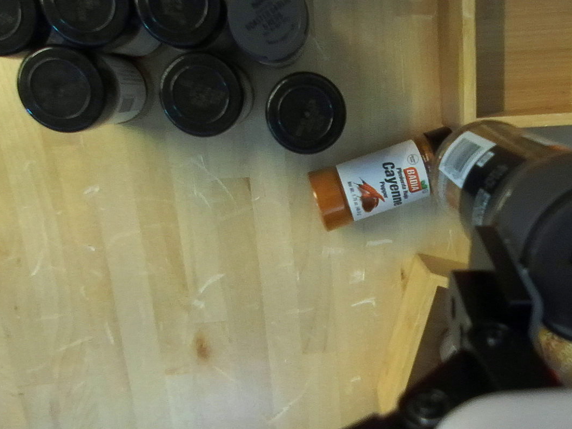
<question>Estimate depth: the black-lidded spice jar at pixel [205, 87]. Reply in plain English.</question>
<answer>The distance between the camera and the black-lidded spice jar at pixel [205, 87] comes out to 30.1 cm.</answer>
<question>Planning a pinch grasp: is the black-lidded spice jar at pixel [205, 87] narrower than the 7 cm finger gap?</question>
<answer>yes</answer>
